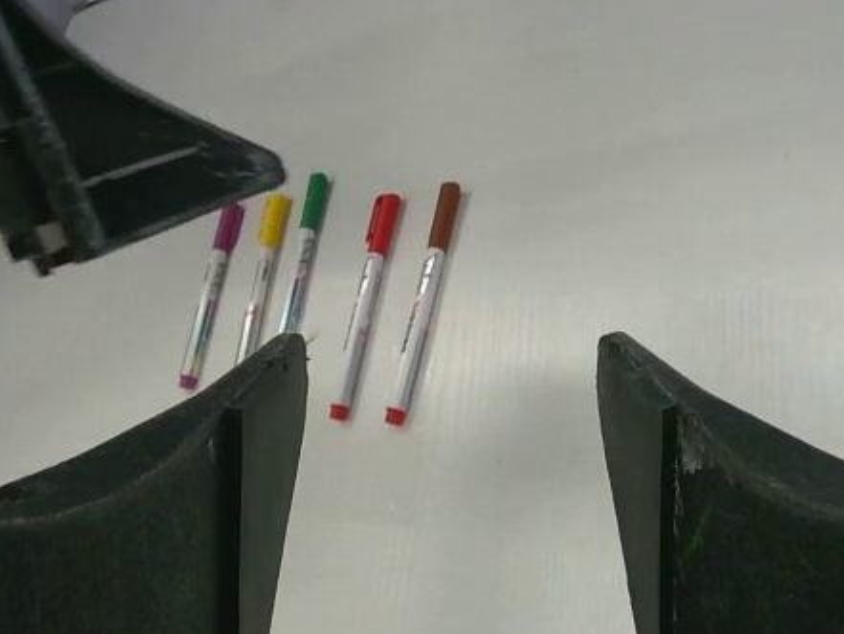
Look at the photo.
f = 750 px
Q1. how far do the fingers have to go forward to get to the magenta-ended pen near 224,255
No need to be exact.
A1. about 0.26 meters

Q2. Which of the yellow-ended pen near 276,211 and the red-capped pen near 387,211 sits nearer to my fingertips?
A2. the red-capped pen

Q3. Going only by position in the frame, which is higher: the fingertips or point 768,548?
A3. the fingertips

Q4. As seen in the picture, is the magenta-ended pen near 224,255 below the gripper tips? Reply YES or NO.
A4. NO

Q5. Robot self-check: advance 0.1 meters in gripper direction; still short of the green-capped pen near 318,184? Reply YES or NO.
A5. YES

